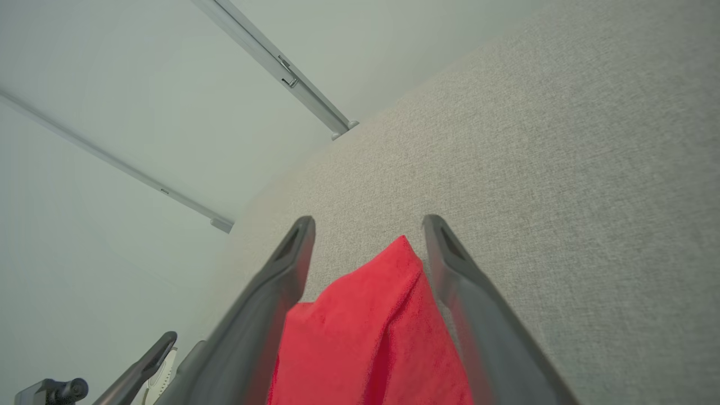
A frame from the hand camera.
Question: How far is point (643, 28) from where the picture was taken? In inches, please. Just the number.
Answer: 7.4

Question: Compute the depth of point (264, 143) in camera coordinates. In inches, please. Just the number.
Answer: 37.3

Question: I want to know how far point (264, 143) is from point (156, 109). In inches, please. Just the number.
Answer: 14.2

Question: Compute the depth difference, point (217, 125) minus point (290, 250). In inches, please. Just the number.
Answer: 32.5

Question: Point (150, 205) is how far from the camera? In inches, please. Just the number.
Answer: 46.9

